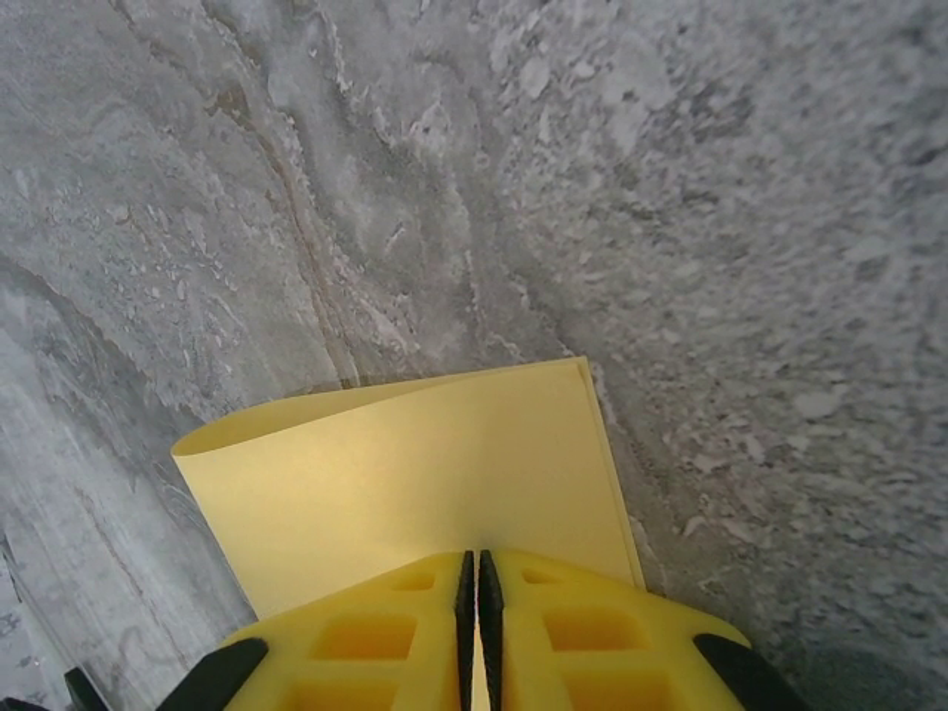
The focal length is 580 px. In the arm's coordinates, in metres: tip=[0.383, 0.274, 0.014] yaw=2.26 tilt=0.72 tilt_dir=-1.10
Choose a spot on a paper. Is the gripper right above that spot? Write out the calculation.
Paper: at (331, 489)
Where the gripper would land: (489, 569)
Error right in the picture ≈ -0.033 m
Error up in the picture ≈ 0.006 m
Picture right, in the arm's axes = (cos(yaw), sin(yaw)) = (cos(2.26), sin(2.26)) = (-0.636, 0.772)
Picture up, in the arm's axes = (-sin(yaw), cos(yaw)) = (-0.772, -0.636)
Move = error right × picture right + error up × picture up = -0.033 × (-0.636, 0.772) + 0.006 × (-0.772, -0.636) = (0.016, -0.029) m
Target = tip + move = (0.383, 0.274) + (0.016, -0.029) = (0.399, 0.245) m
Distance to move = √(0.016² + (-0.029)²) = 0.033 m
Lined up (within 0.02 m)? 0.033 ≥ 0.02, so no
